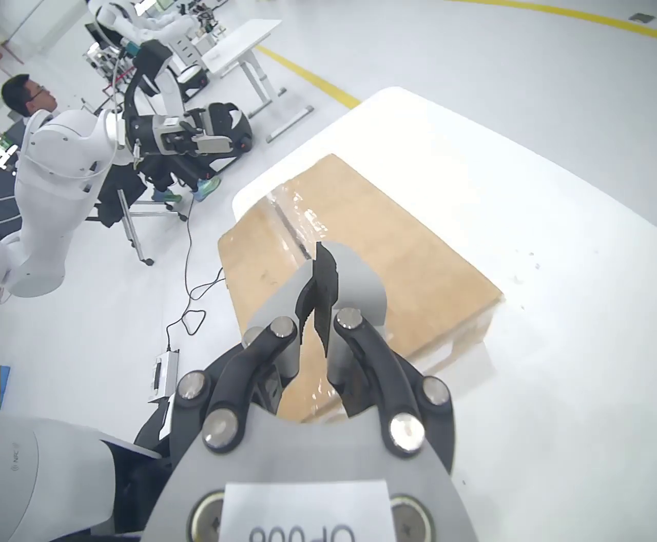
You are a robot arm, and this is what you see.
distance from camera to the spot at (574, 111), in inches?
40.3 in.
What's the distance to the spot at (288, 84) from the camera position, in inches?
96.8 in.
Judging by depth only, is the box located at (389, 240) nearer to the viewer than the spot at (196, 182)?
Yes.
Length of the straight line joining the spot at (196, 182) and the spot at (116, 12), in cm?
107.9 cm.
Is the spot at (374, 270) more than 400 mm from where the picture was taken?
No.
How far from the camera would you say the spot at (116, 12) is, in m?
1.235 m.
